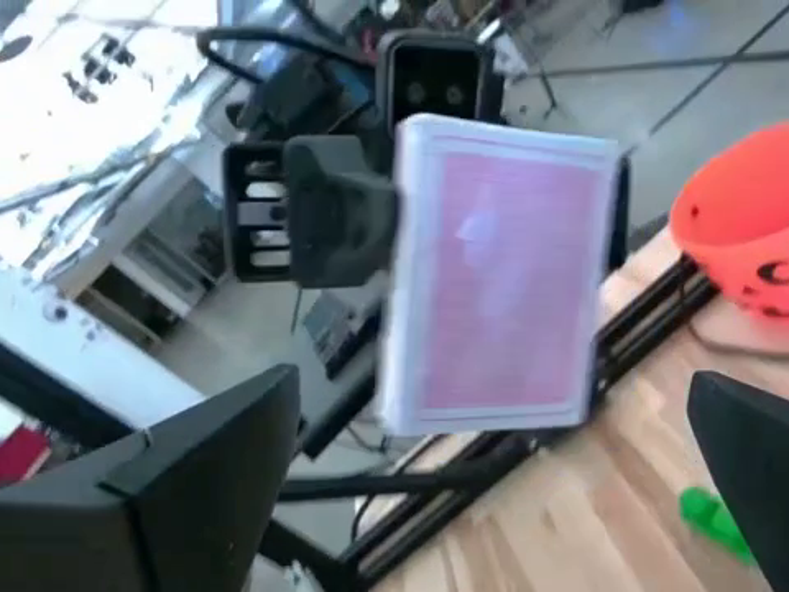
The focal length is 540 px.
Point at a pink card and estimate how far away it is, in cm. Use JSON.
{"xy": [507, 189], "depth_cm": 14.8}
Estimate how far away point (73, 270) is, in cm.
456.5
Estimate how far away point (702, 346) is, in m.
0.590
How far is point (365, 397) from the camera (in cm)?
100.1
